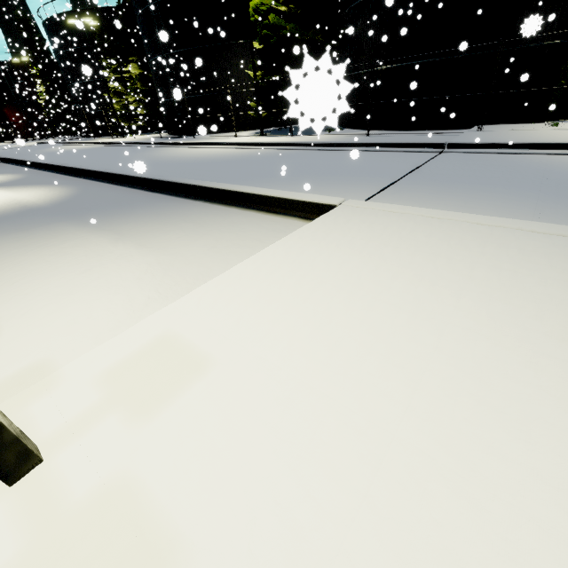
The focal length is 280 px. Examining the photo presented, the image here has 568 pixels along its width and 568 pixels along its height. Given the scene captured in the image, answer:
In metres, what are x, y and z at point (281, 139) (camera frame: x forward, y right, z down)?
(17.27, -0.13, -8.77)

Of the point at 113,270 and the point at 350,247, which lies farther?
the point at 113,270

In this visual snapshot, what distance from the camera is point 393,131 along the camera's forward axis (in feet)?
51.0

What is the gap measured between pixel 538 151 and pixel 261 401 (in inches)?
452

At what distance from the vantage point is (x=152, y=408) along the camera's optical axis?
2.05 metres

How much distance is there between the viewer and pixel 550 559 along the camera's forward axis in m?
1.23

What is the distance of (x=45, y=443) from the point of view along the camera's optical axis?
190 cm

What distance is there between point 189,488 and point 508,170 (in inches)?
379

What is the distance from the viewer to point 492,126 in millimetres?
12836

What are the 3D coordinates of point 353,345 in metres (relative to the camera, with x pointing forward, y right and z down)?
(2.38, 0.58, 0.52)

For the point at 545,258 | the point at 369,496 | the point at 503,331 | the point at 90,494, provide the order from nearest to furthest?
the point at 369,496, the point at 90,494, the point at 503,331, the point at 545,258

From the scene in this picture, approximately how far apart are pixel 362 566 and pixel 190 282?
3715 millimetres

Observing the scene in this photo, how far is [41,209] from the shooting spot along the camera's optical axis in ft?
28.0

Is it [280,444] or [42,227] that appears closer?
[280,444]

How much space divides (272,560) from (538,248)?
13.7 feet

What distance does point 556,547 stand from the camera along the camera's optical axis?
1266 millimetres

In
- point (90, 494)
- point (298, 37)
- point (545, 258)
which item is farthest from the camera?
point (298, 37)

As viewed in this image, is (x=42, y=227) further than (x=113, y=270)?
Yes

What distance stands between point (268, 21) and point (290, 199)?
1749 centimetres

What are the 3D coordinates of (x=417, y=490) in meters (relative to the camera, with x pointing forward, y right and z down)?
(1.50, 0.70, 1.09)

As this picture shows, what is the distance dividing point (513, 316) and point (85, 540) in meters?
3.37

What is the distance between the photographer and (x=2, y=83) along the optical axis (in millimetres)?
51188

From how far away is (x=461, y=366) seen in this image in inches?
83.7
